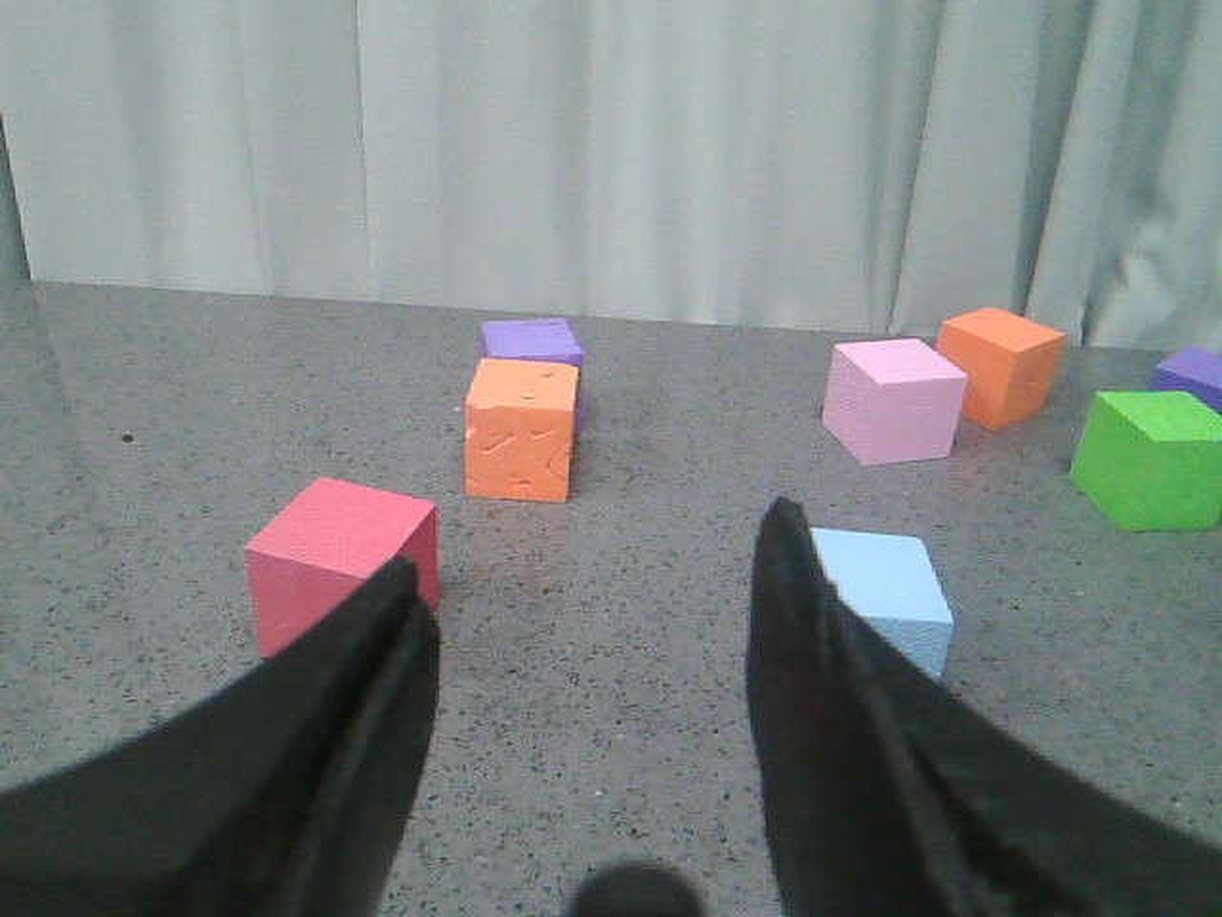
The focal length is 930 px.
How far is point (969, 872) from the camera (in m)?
0.068
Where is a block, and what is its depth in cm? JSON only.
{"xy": [340, 530], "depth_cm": 40.9}
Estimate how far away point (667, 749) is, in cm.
39.0
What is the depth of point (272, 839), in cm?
7.1
